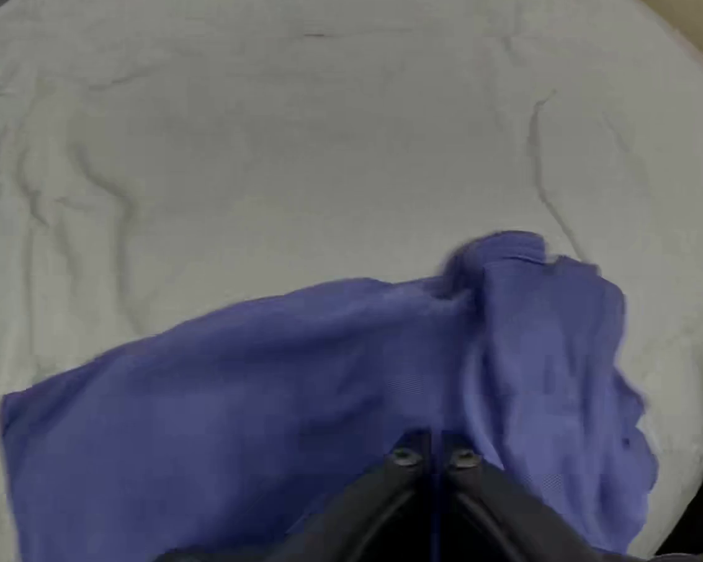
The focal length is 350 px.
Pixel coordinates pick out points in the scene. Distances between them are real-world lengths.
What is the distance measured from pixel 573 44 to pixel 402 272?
37.9cm

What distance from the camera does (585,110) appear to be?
24.1cm

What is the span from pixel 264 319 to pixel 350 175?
9.3 cm

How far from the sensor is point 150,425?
12.9 cm

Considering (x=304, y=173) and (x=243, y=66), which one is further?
(x=243, y=66)

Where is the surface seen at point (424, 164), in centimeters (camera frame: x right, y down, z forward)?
(4.1, -6.9, 19.7)

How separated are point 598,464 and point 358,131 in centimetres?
21.8

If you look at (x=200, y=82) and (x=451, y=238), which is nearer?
(x=451, y=238)

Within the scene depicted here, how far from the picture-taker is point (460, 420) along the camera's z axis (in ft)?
0.389

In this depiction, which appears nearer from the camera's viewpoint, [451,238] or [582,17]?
[451,238]

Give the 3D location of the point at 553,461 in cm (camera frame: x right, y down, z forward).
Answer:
(7.5, 7.2, 11.0)

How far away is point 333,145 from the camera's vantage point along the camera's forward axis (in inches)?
7.78

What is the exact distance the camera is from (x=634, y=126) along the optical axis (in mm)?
245

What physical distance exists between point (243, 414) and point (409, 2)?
1.237 ft

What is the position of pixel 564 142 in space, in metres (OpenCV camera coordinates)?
(0.156, -0.107, 0.219)

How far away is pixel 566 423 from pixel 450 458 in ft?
0.226

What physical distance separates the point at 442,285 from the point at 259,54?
21.8cm

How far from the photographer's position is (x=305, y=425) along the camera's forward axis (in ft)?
0.429

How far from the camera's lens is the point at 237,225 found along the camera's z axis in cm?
17.5

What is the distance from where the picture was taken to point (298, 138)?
0.652 feet

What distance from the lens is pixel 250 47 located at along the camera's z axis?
234mm

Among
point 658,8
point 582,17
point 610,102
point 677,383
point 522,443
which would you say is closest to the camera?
point 522,443

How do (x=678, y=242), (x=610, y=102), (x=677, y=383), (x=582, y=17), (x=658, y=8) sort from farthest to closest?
1. (x=658, y=8)
2. (x=582, y=17)
3. (x=610, y=102)
4. (x=678, y=242)
5. (x=677, y=383)
